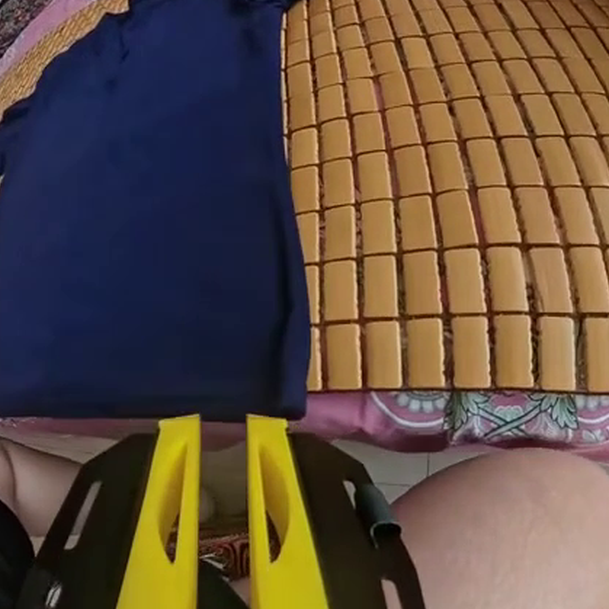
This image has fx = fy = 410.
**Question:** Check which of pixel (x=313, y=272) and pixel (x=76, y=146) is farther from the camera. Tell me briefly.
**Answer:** Looks like pixel (x=76, y=146).

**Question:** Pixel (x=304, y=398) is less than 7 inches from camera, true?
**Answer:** No

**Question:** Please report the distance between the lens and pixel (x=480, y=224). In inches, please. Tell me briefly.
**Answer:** 9.1 inches from the camera.

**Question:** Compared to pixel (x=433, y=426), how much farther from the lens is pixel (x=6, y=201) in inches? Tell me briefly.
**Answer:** About 8.3 inches further away.

